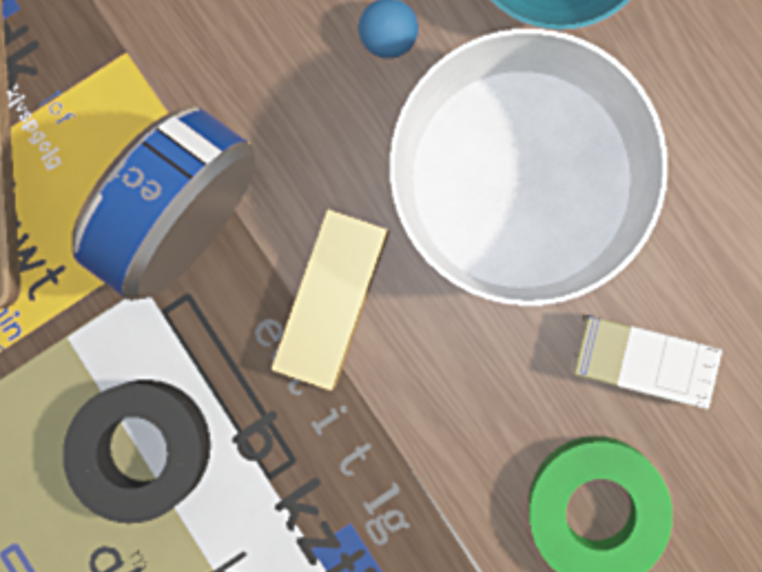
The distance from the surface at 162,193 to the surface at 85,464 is 14.5 cm.
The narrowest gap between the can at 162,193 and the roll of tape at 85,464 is 4.2 cm.
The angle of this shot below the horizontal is 85 deg.
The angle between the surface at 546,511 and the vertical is 90 deg.
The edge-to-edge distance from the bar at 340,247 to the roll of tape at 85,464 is 4.2 cm.
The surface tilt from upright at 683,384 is 90 deg.
